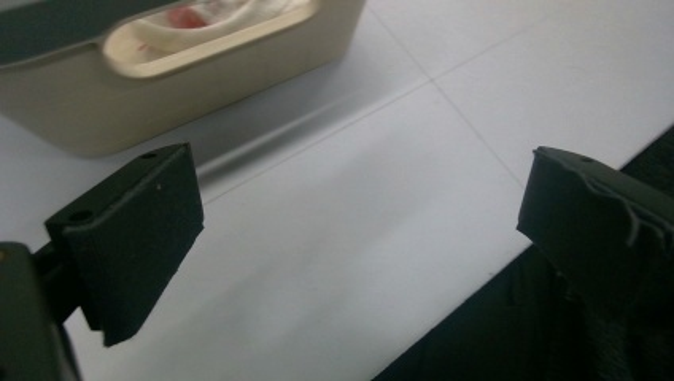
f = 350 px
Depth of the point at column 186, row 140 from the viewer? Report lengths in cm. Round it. 17 centimetres
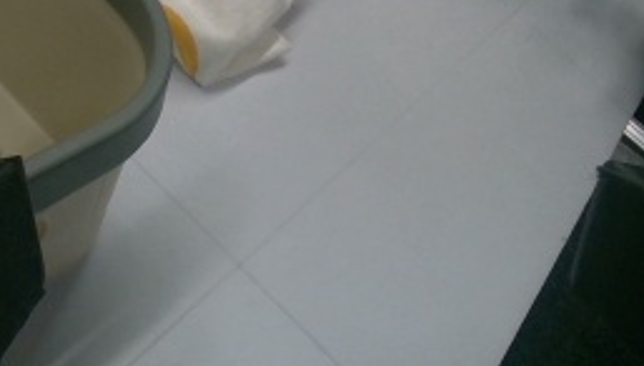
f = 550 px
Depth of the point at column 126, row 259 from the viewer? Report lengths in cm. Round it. 19 centimetres
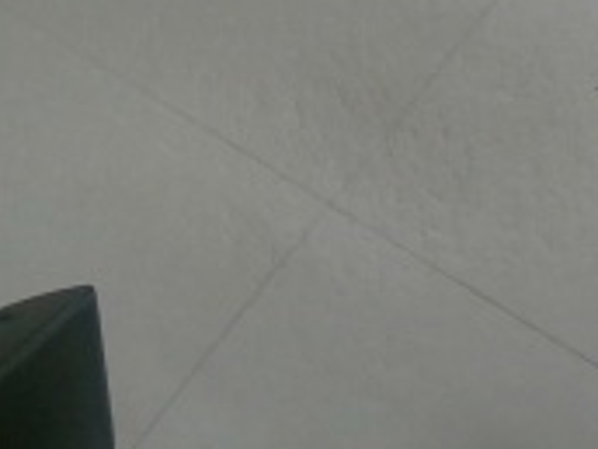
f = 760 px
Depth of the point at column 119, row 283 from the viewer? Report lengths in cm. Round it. 19 centimetres
